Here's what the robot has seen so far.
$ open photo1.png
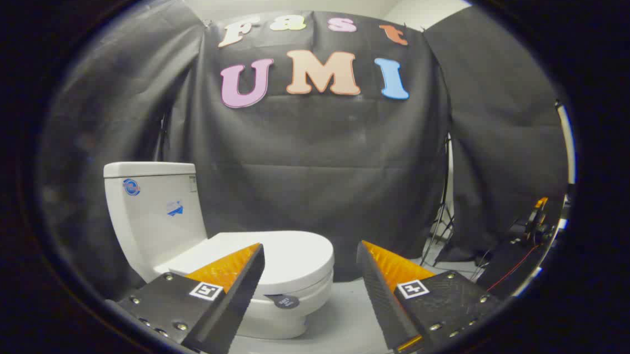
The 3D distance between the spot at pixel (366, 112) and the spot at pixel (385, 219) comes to 60 centimetres.
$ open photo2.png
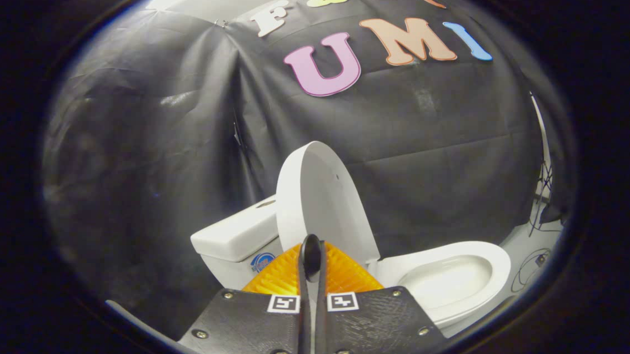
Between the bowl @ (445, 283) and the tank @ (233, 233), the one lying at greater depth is the bowl.
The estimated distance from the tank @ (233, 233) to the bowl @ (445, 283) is 51 centimetres.
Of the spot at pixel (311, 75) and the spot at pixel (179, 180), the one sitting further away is the spot at pixel (311, 75).
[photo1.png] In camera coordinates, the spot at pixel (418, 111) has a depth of 77 centimetres.
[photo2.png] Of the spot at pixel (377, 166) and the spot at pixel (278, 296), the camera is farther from the spot at pixel (377, 166).
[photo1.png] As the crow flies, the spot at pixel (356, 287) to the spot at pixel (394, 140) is 84 centimetres.
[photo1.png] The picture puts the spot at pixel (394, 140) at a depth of 78 centimetres.
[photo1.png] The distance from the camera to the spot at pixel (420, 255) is 87 centimetres.
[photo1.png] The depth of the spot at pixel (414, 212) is 82 centimetres.
